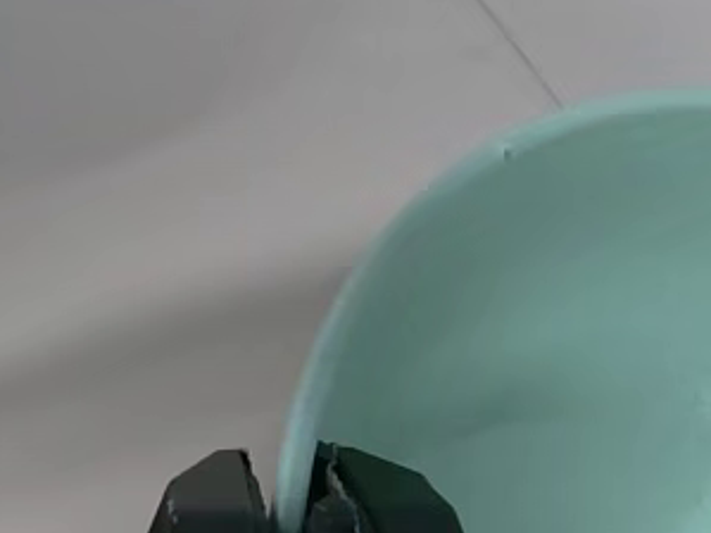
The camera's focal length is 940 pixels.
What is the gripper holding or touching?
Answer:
The gripper has its fingers on either side of the rim of a light green, bowl-like container.
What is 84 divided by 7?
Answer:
It's 12
How far away from the viewer does pixel (410, 24) sit (inches)?
Answer:
The distance between the lens and pixel (410, 24) is 9.2 inches.
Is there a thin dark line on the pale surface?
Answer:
Yes, a thin dark line runs across the pale surface near the top.
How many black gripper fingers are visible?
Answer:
Two fingers
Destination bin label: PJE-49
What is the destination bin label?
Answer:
The destination bin label is PJE-49.
